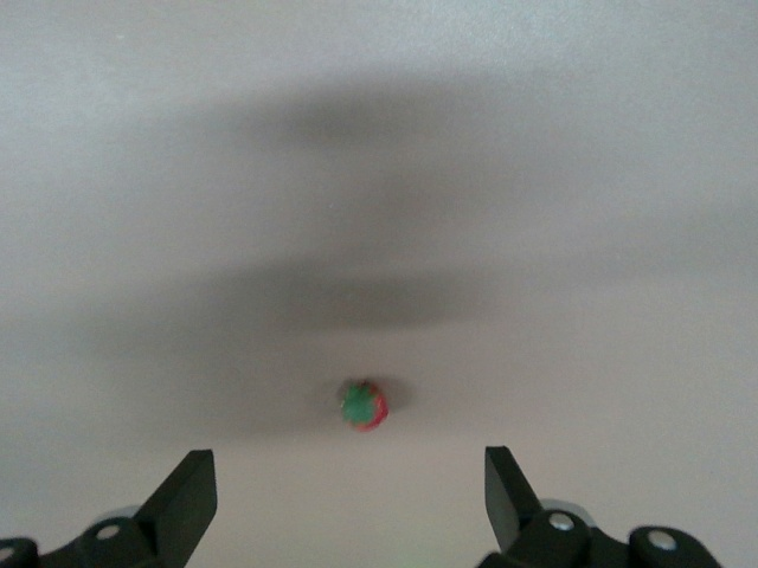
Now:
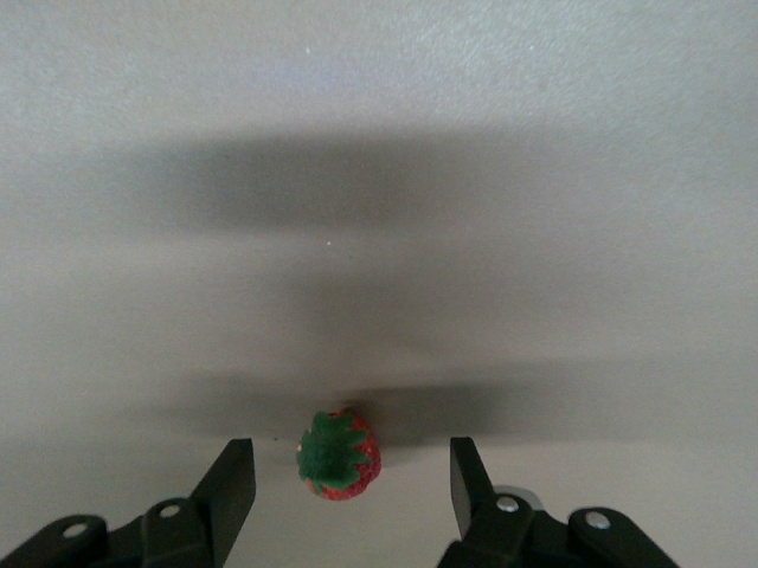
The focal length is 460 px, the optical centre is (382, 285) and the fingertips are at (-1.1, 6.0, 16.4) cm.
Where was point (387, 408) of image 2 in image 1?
[398, 381]
